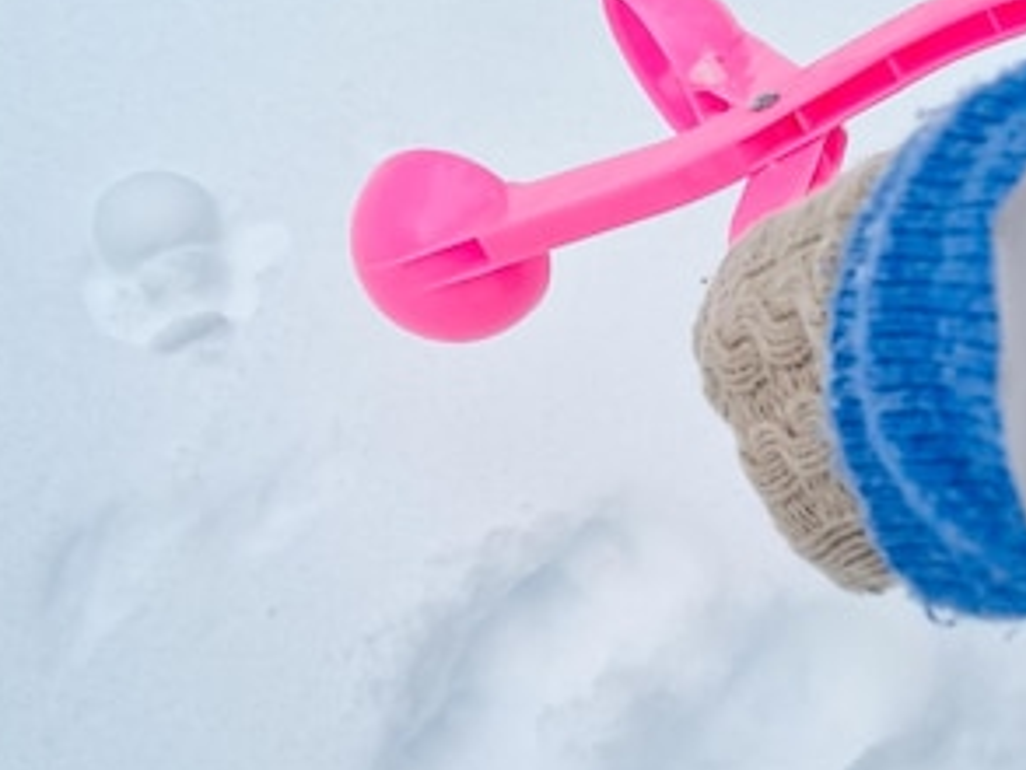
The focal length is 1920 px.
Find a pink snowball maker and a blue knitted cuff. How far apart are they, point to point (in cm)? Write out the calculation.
Pink snowball maker: pixel (719, 141), depth ≈ 55.6 cm
Blue knitted cuff: pixel (947, 348), depth ≈ 35.3 cm
Offset across the image ≈ 6.7 cm
Depth offset = 55.6 − 35.3 = 20.3 cm
Distance = √(offset across the image² + depth offset²) = √(6.7² + 20.3²) = 21.4 cm
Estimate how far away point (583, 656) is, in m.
0.55
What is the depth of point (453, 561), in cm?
54.9
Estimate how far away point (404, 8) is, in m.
0.63
